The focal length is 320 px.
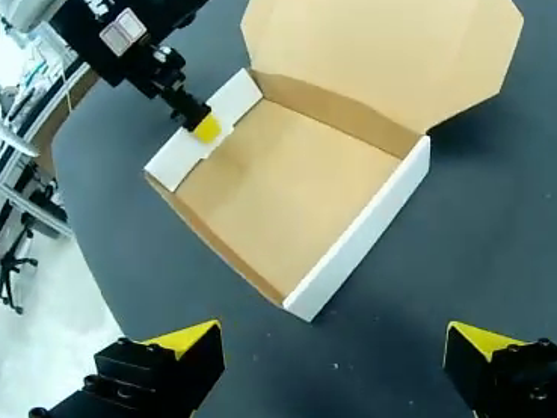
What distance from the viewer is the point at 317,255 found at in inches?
8.59

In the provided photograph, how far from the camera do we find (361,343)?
0.596ft

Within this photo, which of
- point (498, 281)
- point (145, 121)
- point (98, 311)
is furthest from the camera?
point (98, 311)

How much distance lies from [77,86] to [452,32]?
151.5cm

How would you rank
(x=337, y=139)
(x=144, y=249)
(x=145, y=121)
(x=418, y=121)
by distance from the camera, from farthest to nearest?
(x=145, y=121) > (x=144, y=249) > (x=337, y=139) > (x=418, y=121)

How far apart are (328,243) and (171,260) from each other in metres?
0.142

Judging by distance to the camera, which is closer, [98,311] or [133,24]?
[133,24]

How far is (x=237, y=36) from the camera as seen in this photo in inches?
16.99

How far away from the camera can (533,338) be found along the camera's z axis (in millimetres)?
136

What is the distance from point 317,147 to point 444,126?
0.110 metres

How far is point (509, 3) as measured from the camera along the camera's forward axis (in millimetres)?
134

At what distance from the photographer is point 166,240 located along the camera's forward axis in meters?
0.283

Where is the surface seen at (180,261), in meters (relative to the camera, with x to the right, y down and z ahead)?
(-0.086, 0.045, 0.266)

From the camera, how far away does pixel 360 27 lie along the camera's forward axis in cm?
21.5

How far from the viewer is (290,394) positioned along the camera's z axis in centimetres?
18.2

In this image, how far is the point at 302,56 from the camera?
0.258 meters

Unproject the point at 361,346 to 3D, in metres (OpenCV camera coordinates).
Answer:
(0.050, 0.086, 0.181)

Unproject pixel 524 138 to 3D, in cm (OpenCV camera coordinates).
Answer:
(19.8, -5.9, 19.7)

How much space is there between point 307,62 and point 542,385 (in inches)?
10.73

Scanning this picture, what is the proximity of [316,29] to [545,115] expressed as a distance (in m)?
0.220

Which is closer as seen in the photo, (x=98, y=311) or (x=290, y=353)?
(x=290, y=353)

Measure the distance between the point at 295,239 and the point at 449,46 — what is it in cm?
17.6
